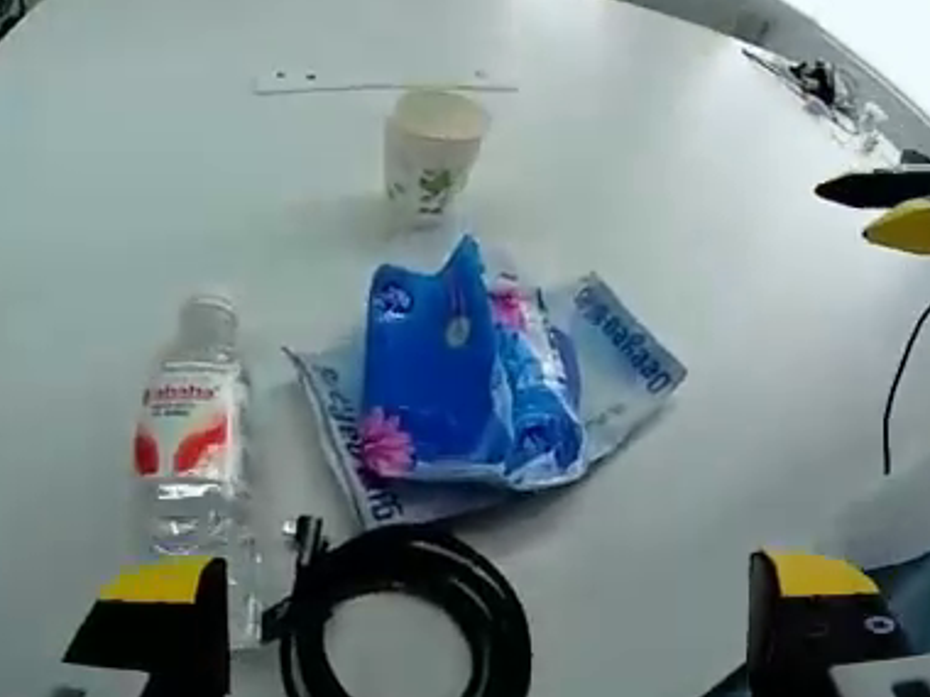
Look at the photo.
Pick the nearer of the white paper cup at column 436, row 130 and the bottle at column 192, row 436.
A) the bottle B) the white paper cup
A)

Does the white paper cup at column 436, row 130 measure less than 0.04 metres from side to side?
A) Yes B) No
B)

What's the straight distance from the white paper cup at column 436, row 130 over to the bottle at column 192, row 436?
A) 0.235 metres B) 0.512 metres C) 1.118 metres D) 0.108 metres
A)

